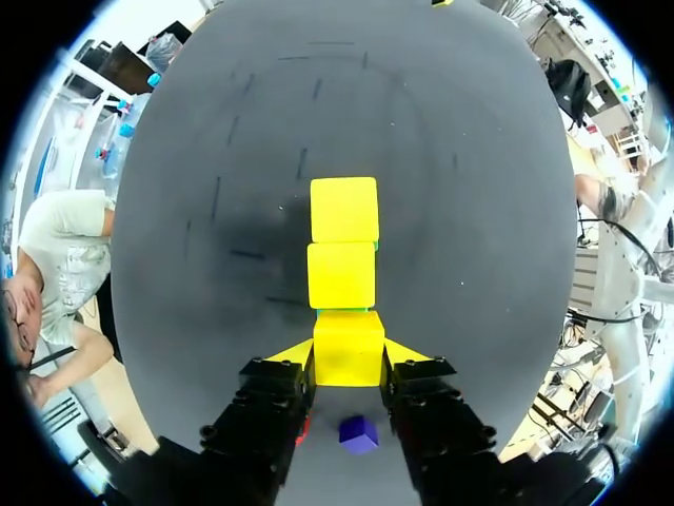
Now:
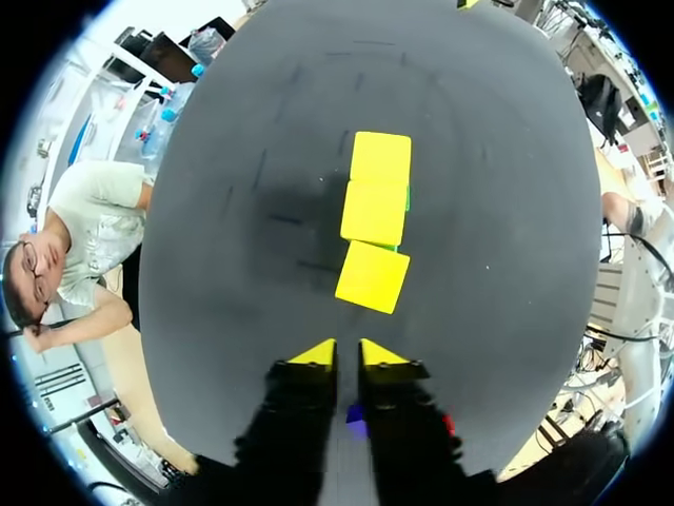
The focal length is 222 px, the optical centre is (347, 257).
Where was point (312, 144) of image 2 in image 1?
[268, 166]
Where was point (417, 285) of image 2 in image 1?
[392, 308]
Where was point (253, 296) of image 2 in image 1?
[227, 333]
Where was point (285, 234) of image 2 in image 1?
[250, 268]
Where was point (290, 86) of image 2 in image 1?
[242, 100]
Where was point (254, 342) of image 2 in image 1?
[236, 376]
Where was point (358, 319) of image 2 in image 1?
hidden
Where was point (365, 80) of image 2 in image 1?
[324, 87]
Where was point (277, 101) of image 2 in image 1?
[229, 118]
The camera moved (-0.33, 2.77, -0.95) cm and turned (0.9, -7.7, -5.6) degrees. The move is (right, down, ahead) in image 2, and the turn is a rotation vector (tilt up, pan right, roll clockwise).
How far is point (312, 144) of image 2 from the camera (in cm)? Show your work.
Match in image 1: (268, 166)
Lens distortion: too large to triangulate
Depth ≈ 20.3 cm
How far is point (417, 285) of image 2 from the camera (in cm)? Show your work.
Match in image 1: (392, 308)
Lens distortion: small
With the camera's turn undone = (392, 308) rotated by (-0.9, 7.7, 5.6) degrees = (419, 319)
Parallax in y = 319 - 285 = 34 px
Pixels from centre = 319 - 257 = 62 px
Depth = (focal length × move down - pixels from centre × move ahead) / parallax = (222 × 2.77 - 62 × (-0.95)) / 34 = (614.94 - (-58.9)) / 34 = 673.84 / 34 = 19.8 cm
